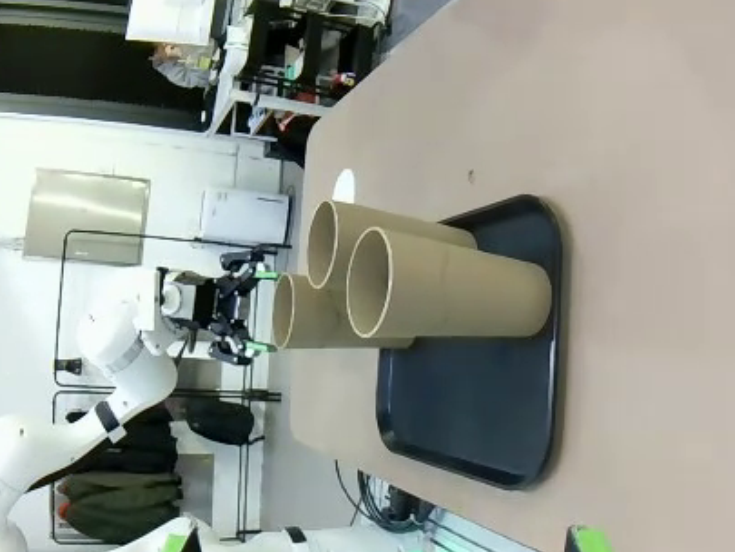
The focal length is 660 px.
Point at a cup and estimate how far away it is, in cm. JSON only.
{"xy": [414, 287], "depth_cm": 47.8}
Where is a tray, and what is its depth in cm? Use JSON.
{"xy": [467, 405], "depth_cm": 65.8}
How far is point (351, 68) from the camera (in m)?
3.148
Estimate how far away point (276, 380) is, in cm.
438.4
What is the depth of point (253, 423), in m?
4.218
